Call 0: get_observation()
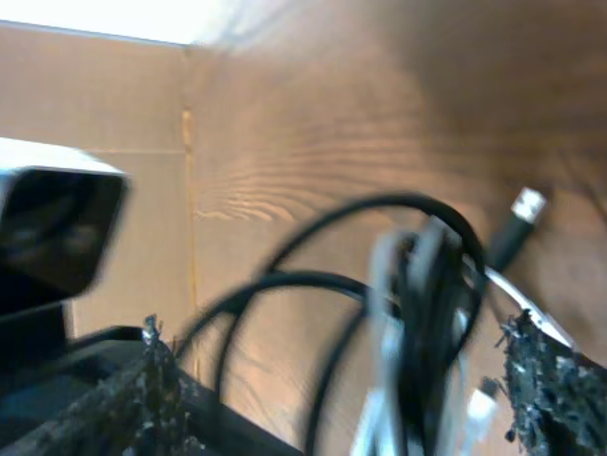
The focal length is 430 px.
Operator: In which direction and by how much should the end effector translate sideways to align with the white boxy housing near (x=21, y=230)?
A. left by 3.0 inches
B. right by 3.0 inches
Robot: A.
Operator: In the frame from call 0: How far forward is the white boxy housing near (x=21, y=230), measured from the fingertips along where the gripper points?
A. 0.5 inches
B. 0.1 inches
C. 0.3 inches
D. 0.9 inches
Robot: D.
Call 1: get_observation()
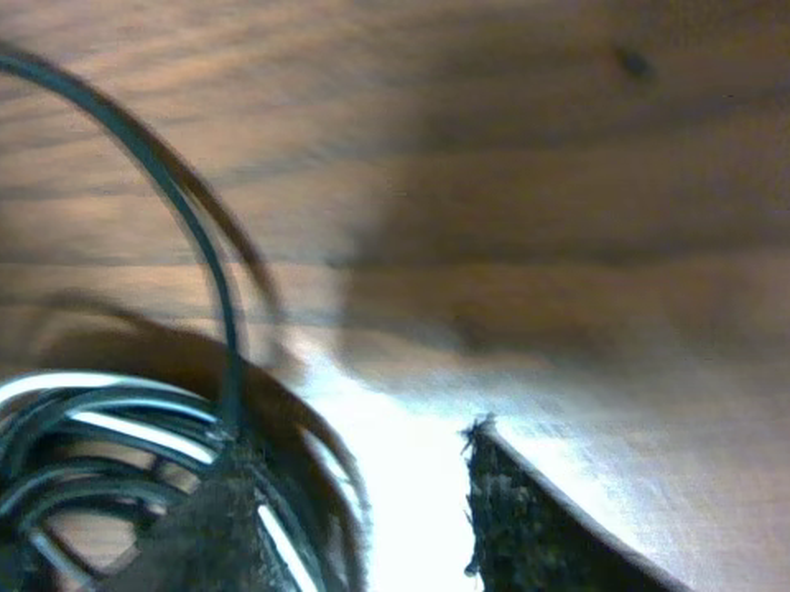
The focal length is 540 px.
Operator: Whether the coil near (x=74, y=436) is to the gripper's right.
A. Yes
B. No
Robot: B.
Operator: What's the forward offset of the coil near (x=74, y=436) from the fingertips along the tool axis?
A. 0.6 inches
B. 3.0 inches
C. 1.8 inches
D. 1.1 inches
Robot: C.
